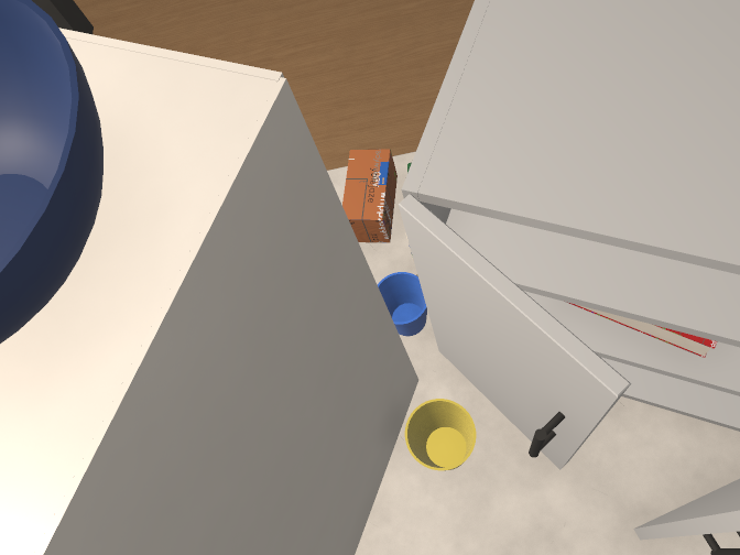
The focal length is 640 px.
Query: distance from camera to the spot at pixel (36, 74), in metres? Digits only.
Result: 0.32
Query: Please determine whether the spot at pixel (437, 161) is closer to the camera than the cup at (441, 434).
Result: Yes
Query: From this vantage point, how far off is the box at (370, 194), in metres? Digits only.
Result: 0.97
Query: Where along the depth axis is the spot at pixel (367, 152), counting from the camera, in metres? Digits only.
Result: 1.00
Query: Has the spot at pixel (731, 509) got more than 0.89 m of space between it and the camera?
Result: No
